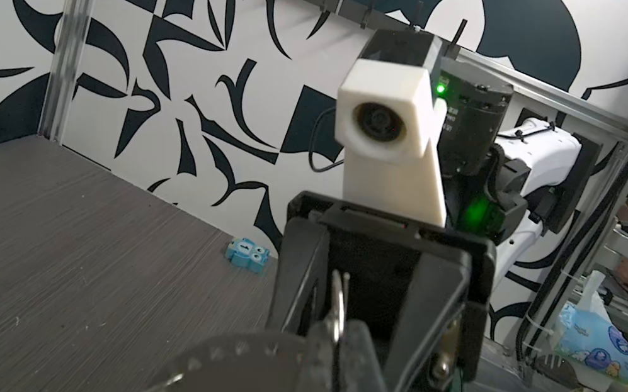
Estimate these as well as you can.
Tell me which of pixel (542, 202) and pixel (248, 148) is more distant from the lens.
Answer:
Pixel (248, 148) lies farther out.
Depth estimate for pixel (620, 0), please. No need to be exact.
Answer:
Around 60cm.
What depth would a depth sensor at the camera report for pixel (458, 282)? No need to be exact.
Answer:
Estimated at 17cm.
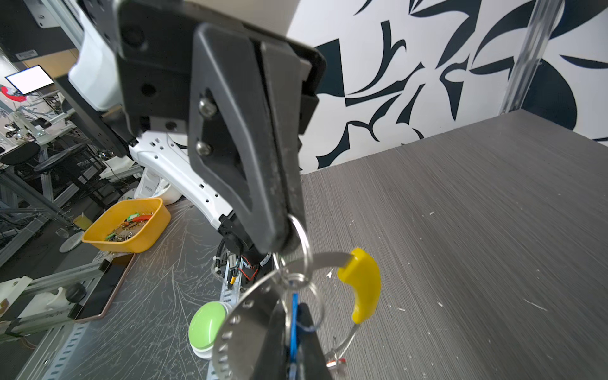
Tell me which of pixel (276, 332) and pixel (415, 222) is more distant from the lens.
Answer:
Pixel (415, 222) lies farther out.
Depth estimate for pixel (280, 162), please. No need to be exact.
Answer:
Around 8cm.
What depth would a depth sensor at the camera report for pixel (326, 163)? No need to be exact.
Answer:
Estimated at 73cm.
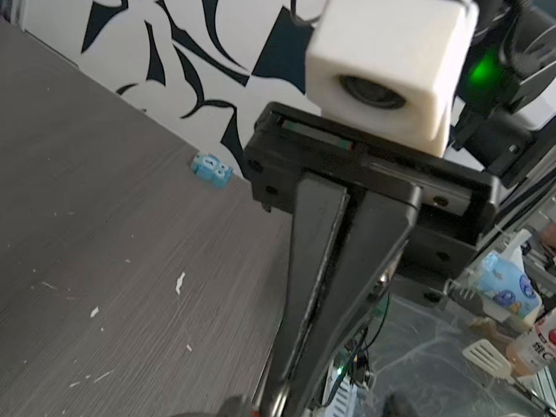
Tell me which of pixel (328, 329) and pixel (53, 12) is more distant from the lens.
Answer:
Pixel (53, 12) lies farther out.
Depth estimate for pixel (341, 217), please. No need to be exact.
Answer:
Around 15cm.
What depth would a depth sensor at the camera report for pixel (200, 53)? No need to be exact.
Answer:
Estimated at 78cm.
